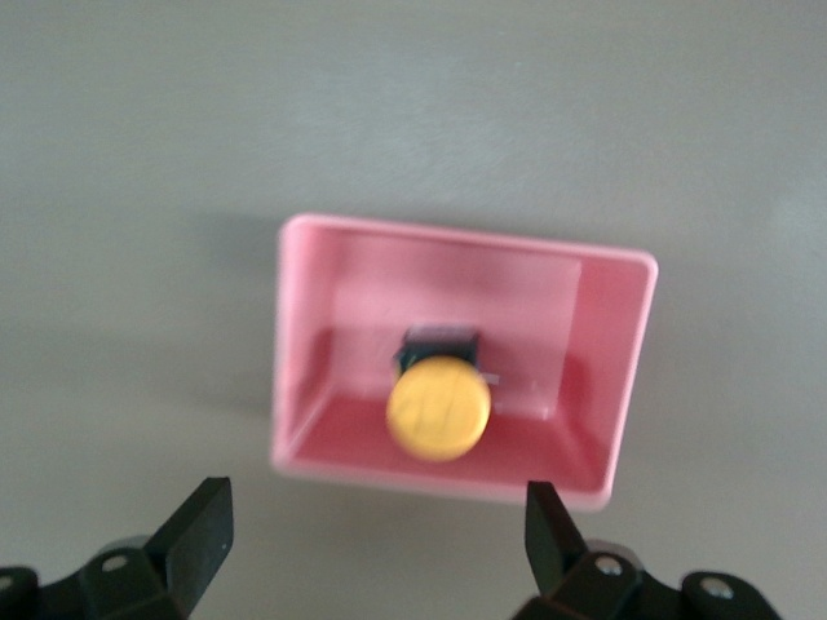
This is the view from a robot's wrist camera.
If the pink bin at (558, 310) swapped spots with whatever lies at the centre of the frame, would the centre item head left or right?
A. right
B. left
A
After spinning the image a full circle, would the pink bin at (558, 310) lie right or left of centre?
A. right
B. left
A
